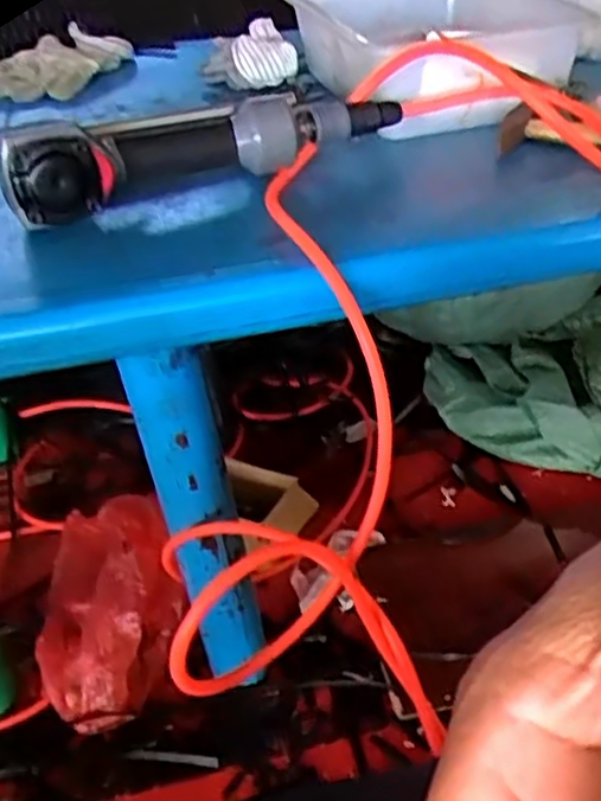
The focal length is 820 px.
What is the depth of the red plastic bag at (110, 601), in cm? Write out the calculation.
Edge pixels: (139, 495), (86, 734)
Real size ≈ 26.3 cm
Apparent size = sqrt((139 - 86)^2 + (734 - 495)^2) = 245 px
Distance from the camera = focal length * real size / apparent size = 820 * 26.3 / 245 = 88.0 cm
